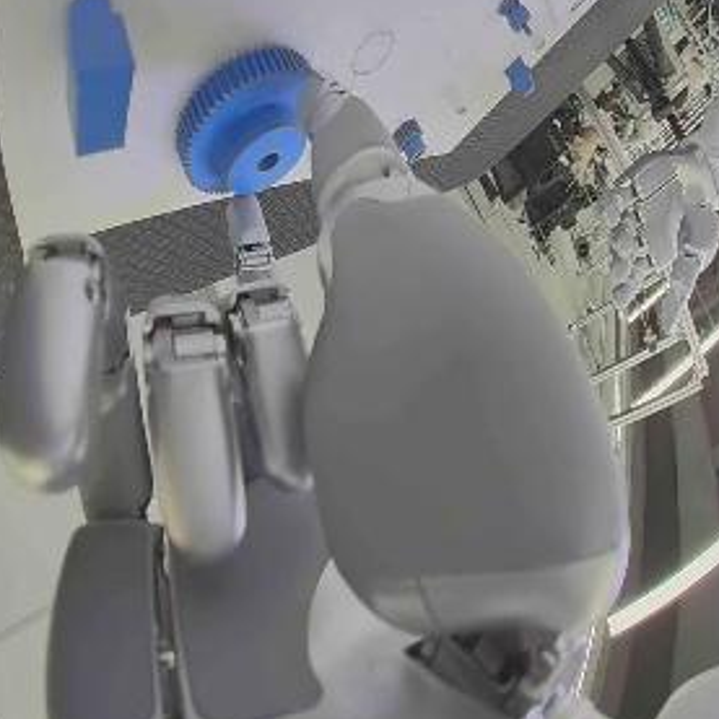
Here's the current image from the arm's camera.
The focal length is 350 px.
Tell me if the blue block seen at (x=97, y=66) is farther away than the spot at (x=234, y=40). no
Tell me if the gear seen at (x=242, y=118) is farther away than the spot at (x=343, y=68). no
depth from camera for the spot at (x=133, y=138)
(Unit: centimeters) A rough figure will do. 9cm
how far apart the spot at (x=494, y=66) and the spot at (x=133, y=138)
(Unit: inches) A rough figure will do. 10in
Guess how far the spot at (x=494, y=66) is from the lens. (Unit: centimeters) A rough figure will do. 22cm
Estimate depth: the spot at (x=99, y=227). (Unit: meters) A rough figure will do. 0.12m
